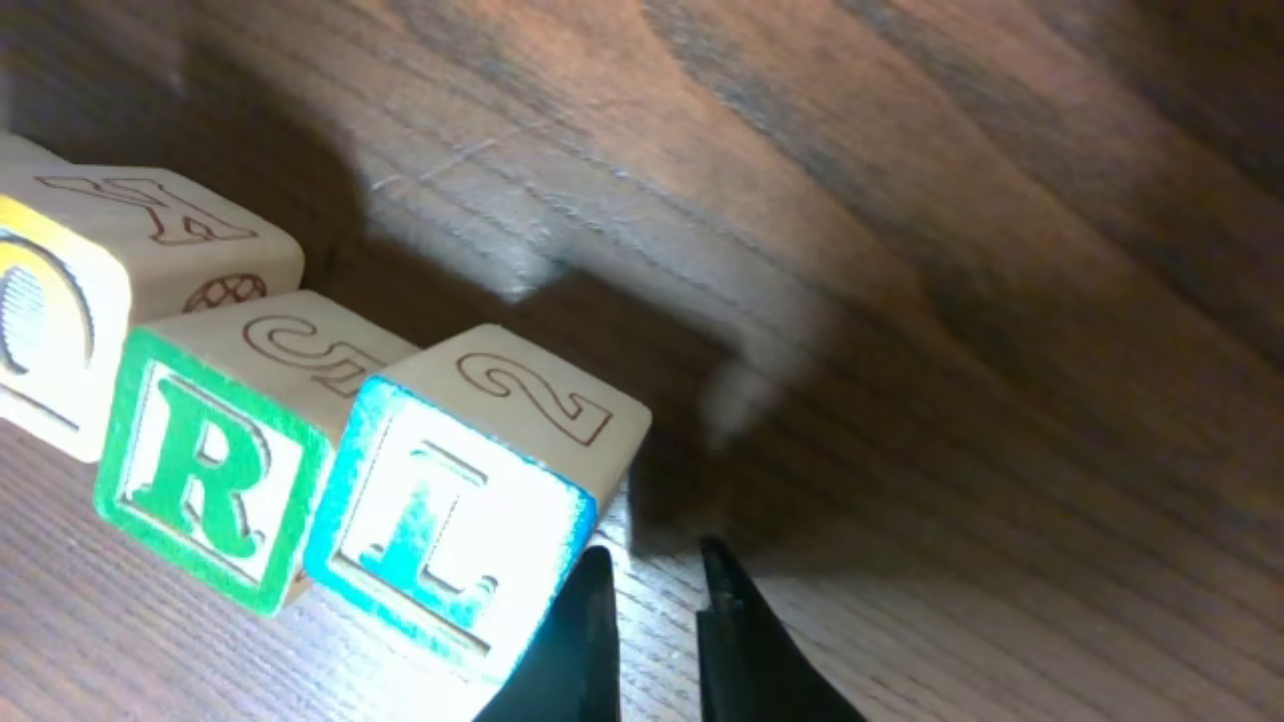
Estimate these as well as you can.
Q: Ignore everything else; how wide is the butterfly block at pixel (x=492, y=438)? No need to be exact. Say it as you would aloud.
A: three centimetres
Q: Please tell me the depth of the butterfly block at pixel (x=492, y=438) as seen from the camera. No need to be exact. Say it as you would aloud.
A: seven centimetres
